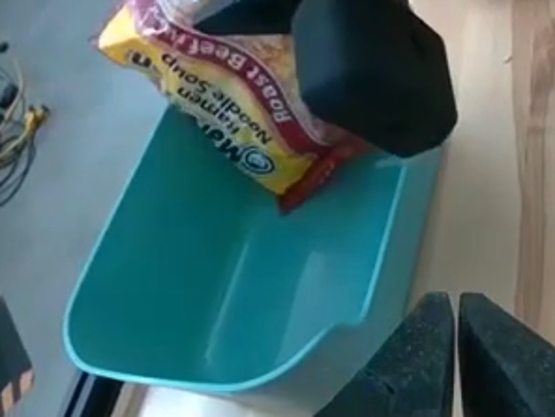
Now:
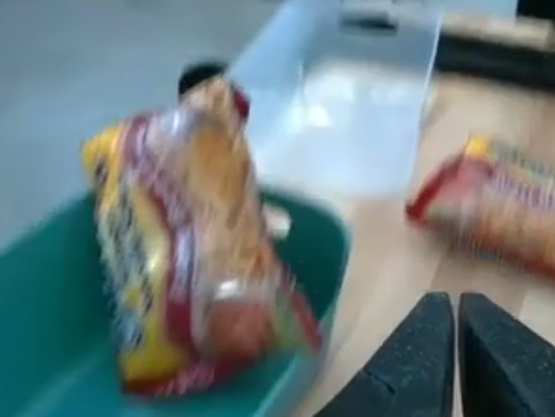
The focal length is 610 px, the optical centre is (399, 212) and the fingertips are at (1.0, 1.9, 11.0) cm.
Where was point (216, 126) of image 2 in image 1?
out of view
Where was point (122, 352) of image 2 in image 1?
[262, 176]
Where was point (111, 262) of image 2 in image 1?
[214, 123]
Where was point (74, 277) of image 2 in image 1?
[197, 153]
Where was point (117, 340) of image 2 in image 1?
[253, 171]
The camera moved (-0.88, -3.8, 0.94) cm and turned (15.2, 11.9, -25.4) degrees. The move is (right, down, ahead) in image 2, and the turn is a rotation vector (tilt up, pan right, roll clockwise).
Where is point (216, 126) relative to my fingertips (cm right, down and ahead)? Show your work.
Match in image 1: out of view, so can't triangulate
Depth: about 27.2 cm
Right of the camera = (x - centre x) * depth / focal length = (216 - 399) * 27.2 / 610 = -8.2 cm
Down from the camera = (y - centre y) * depth / focal length = (126 - 212) * 27.2 / 610 = -3.8 cm
Offset = (right, down, depth) - fingertips = (-8.2, -3.8, 27.2) - (1.0, 1.9, 11.0) = (-9.2, -5.7, 16.2) cm
Between the fingers? no
